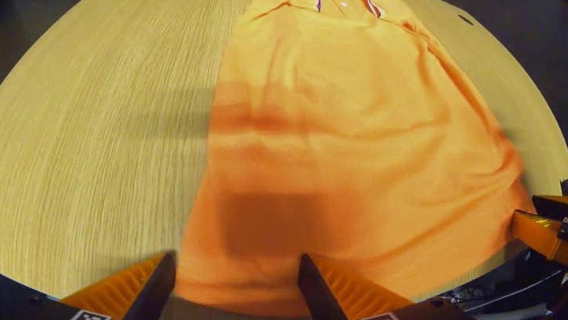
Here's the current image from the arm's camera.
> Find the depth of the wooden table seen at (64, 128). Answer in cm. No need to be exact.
~17 centimeters
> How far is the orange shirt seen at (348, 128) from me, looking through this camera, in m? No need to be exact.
~0.20 meters
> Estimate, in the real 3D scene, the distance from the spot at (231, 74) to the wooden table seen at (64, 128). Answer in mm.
~174 millimeters
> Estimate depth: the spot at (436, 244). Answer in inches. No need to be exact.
~6 inches
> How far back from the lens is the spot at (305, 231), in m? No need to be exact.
~0.16 meters
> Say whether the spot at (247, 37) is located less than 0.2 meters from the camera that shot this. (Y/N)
N
